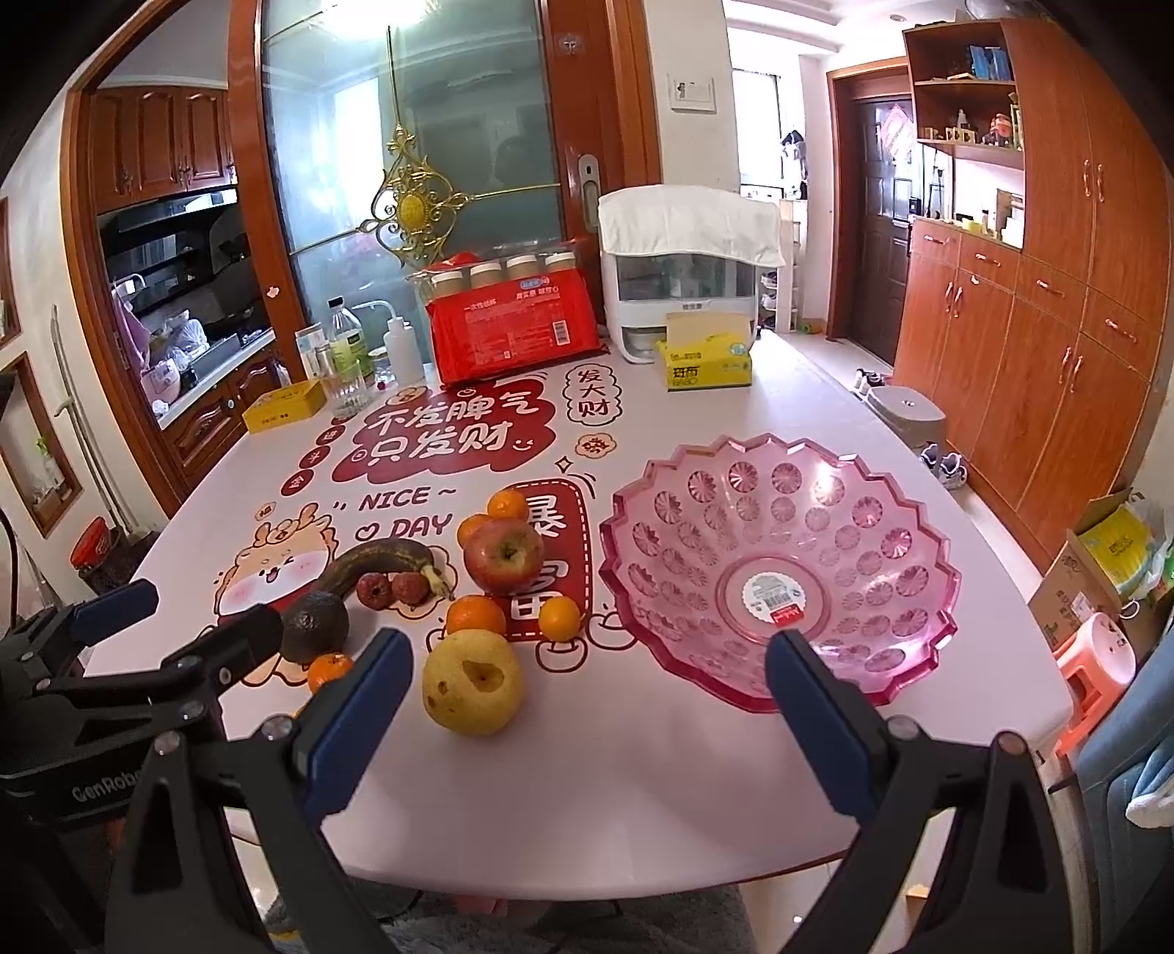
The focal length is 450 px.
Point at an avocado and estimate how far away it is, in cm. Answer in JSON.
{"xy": [314, 626], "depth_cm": 30.5}
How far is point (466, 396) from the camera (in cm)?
70.2
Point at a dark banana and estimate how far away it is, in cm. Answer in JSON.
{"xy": [378, 562], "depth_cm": 38.6}
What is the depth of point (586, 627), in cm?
34.2
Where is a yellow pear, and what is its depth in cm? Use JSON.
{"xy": [474, 681], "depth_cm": 26.1}
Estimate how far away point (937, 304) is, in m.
1.417
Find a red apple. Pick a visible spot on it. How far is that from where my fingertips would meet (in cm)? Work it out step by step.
Where the fingertips would meet: at (592, 629), depth: about 12.9 cm
Red apple: at (505, 556), depth: about 34.6 cm
Ahead = object depth - fingertip depth = 34.6 - 12.9 = 21.7 cm
Right of the fingertips: about -6.7 cm
Down from the fingertips: about 0.4 cm
Total distance = sqrt(ahead^2 + right^2 + down^2) = sqrt(21.7^2 + (-6.7)^2 + 0.4^2) = 22.7 cm
